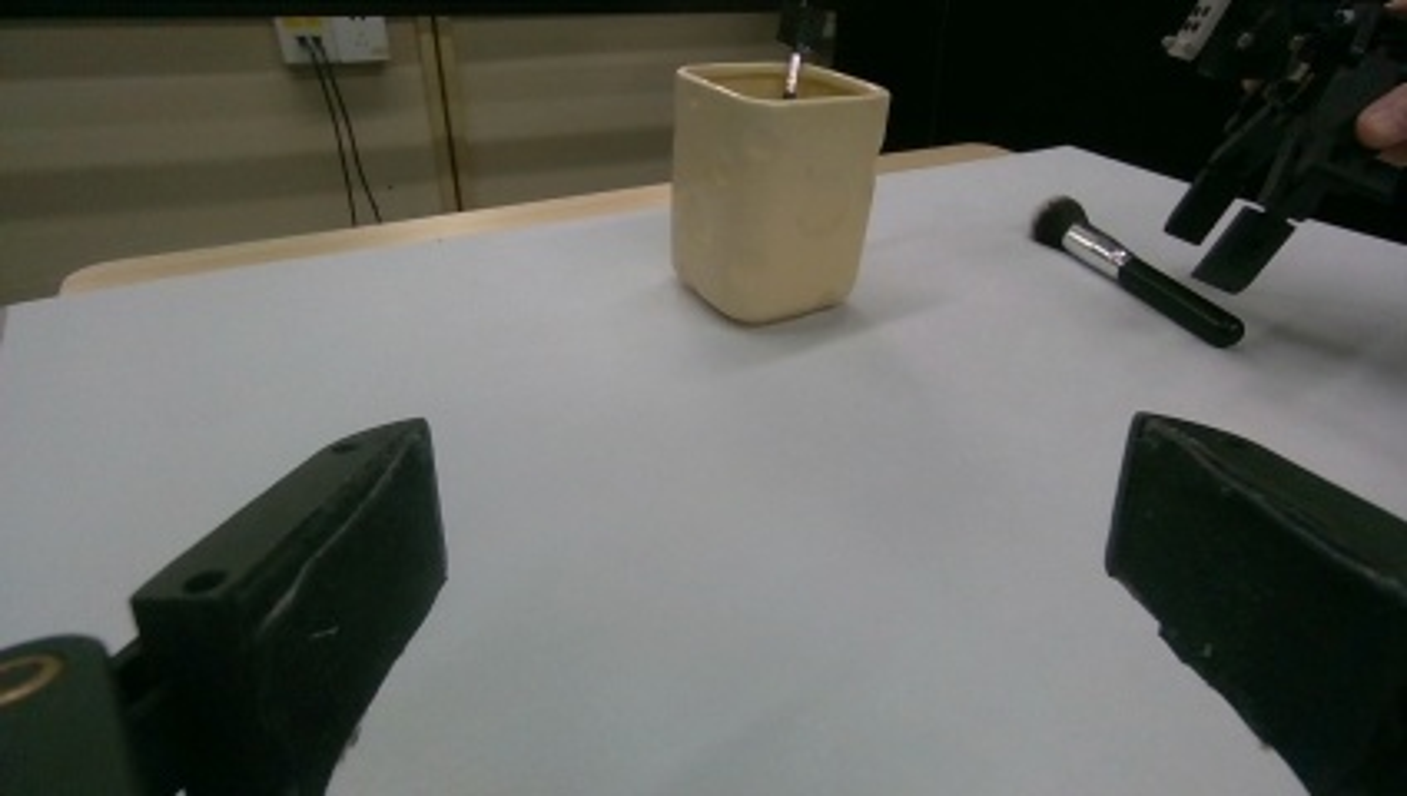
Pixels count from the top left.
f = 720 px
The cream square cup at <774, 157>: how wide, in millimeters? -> About 97 millimeters.
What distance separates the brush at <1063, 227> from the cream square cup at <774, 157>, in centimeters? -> Straight line: 26 centimeters.
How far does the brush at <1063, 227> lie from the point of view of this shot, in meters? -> Estimated at 0.46 meters.
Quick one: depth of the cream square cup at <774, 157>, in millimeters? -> Its depth is about 308 millimeters.
